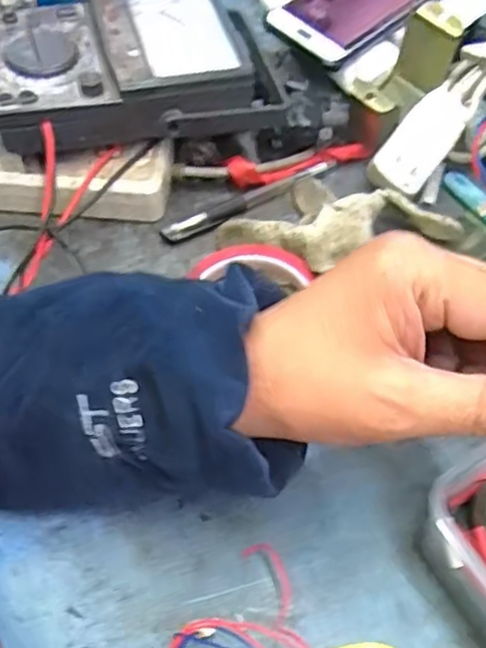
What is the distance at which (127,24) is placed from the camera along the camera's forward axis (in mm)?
477

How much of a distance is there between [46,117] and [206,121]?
0.103 metres

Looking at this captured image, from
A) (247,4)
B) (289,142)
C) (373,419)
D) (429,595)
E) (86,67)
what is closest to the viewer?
(373,419)

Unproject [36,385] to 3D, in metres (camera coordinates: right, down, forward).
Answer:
(-0.090, 0.028, 0.286)

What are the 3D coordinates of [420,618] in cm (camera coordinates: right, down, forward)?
(9.4, 15.5, 32.0)

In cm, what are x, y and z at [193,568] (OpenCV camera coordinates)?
(-2.7, 13.3, 33.7)

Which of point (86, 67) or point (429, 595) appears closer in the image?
point (429, 595)

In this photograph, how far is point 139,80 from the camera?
0.449m

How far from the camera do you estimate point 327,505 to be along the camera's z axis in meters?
0.359

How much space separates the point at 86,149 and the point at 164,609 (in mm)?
307

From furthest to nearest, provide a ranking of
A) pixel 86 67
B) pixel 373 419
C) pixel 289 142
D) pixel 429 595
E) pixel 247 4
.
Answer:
pixel 247 4, pixel 289 142, pixel 86 67, pixel 429 595, pixel 373 419

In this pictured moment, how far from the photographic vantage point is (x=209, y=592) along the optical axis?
0.329 meters

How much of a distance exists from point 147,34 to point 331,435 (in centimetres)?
37.3

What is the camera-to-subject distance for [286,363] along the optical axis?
0.853 feet

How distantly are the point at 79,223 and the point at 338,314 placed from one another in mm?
282

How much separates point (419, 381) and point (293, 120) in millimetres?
298

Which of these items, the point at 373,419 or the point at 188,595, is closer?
the point at 373,419

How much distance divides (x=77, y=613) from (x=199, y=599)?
6.5 centimetres

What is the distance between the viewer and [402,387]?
0.803 feet

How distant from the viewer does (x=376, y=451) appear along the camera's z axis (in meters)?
0.383

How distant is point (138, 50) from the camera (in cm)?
46.0

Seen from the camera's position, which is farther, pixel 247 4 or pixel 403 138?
pixel 247 4

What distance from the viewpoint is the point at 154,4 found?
51.1 cm
